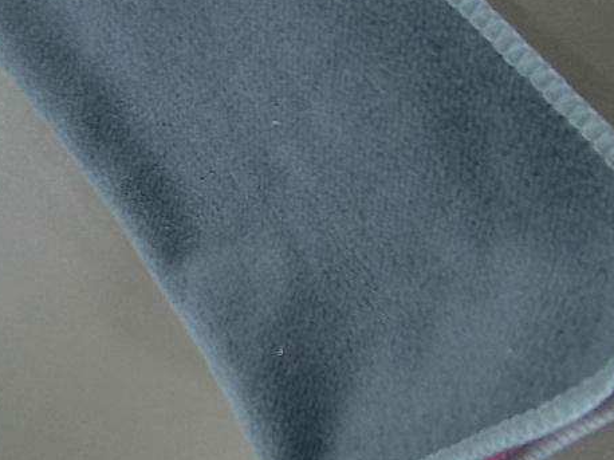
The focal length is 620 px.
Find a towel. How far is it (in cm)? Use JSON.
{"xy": [408, 250], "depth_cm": 16.8}
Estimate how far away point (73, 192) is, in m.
0.234
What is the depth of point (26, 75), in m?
0.213
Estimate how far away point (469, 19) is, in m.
0.153
